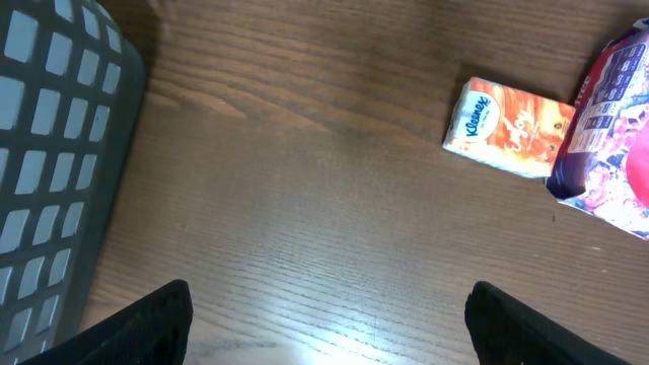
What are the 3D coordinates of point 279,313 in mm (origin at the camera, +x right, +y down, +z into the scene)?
(-40, 110, 278)

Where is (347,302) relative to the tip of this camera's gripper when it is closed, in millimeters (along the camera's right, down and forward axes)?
(18, 65, 176)

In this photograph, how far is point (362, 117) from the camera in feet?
0.886

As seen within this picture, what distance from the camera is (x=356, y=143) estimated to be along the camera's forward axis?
27.1 cm

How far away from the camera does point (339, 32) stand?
27.2 centimetres

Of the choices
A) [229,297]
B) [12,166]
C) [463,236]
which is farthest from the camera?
[229,297]

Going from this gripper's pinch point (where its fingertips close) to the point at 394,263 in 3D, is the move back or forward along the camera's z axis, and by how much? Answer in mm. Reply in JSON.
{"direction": "forward", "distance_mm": 172}

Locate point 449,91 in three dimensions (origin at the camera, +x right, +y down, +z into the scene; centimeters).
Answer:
(9.8, -7.3, 26.3)

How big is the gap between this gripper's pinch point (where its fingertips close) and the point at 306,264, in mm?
184

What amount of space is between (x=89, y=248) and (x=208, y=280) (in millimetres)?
101

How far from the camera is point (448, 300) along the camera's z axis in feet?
0.861

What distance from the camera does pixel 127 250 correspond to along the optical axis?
29.2 cm

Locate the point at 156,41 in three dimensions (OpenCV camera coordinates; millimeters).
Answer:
(-151, -126, 289)

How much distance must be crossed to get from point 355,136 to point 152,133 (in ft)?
0.586

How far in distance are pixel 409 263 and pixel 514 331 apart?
0.197 metres

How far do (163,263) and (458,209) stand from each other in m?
0.255

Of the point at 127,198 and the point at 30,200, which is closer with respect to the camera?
the point at 30,200

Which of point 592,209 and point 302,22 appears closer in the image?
point 592,209

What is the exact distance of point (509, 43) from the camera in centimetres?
25.7

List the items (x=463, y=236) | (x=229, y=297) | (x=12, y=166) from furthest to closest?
1. (x=229, y=297)
2. (x=463, y=236)
3. (x=12, y=166)

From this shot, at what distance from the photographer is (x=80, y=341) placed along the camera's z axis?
2.43 inches

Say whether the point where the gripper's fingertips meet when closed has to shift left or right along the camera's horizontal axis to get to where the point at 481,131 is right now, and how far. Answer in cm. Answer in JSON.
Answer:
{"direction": "right", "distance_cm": 10.9}

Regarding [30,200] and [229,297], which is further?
[229,297]

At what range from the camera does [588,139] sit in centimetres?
21.1

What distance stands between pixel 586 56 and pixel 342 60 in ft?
0.620

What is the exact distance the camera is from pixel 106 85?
0.234 metres

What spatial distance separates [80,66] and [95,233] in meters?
0.143
